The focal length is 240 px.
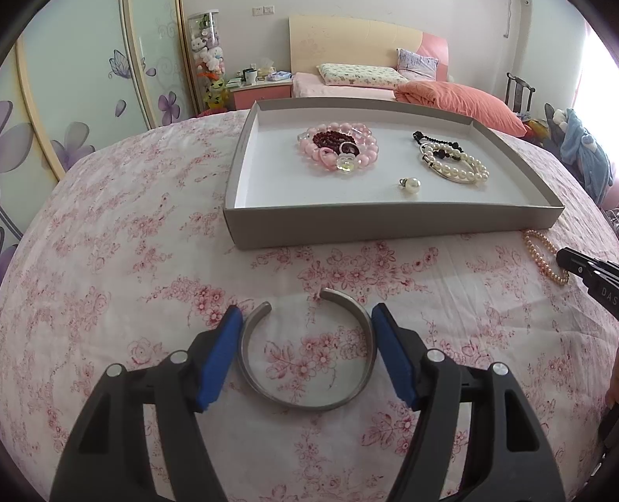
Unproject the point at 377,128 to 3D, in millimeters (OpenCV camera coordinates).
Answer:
(85, -152, 263)

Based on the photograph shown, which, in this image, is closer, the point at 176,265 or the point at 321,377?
the point at 321,377

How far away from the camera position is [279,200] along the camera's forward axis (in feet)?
0.586

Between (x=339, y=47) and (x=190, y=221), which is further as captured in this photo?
(x=339, y=47)

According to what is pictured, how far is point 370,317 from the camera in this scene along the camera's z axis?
0.123 metres

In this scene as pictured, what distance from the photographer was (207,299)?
130mm

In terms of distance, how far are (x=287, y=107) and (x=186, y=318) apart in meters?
0.259

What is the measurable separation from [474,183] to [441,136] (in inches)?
4.32

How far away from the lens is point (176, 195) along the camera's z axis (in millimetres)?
190

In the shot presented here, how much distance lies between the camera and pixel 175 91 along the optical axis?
1299mm

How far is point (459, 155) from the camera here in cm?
22.3

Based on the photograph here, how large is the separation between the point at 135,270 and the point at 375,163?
0.224 m

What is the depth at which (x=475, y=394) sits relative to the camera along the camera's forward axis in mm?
56

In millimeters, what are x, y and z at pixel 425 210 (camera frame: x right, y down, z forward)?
(70, -25, 132)

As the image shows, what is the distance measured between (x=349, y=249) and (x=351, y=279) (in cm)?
2.3

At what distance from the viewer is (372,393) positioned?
0.098m

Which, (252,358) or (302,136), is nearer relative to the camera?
(252,358)
